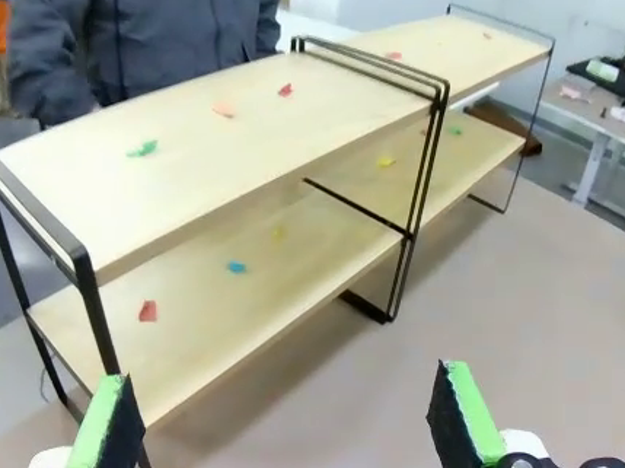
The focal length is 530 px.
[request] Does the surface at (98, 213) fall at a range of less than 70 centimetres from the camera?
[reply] Yes
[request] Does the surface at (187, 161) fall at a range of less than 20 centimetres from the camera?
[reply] No
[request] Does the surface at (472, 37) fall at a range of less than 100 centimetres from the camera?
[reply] Yes
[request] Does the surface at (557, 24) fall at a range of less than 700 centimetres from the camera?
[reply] Yes
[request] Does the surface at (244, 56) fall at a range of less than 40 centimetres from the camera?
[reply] No
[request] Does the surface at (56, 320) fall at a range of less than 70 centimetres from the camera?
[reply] Yes
